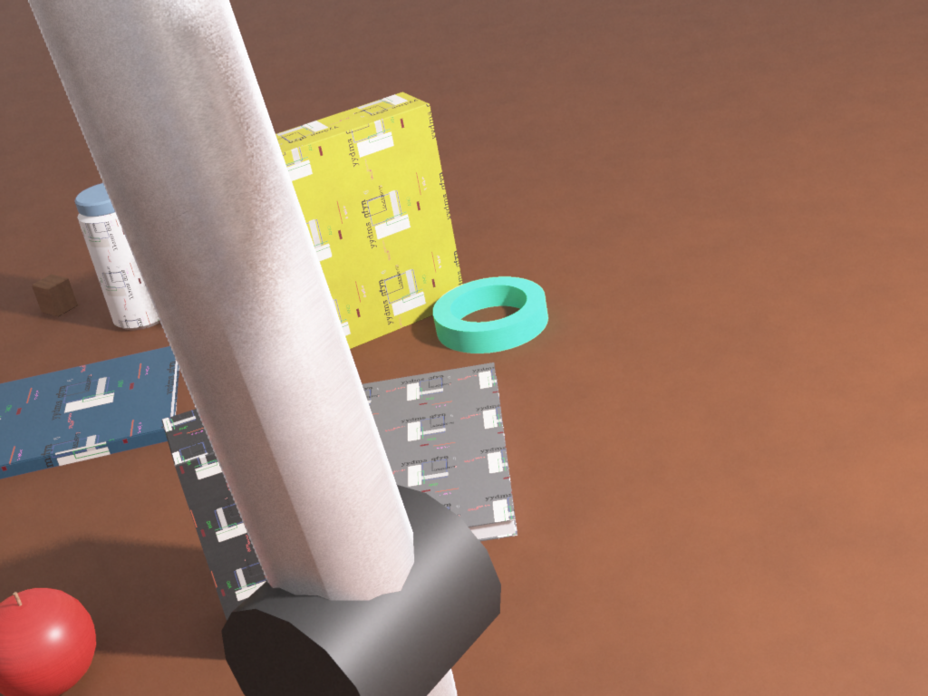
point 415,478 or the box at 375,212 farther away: The box at 375,212.
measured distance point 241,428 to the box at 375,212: 0.65 metres.
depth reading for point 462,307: 1.26 metres.
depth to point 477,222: 1.46 metres.
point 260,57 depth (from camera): 2.25 metres.
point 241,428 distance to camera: 0.57 metres.
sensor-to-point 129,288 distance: 1.33 metres.
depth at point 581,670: 0.81 metres.
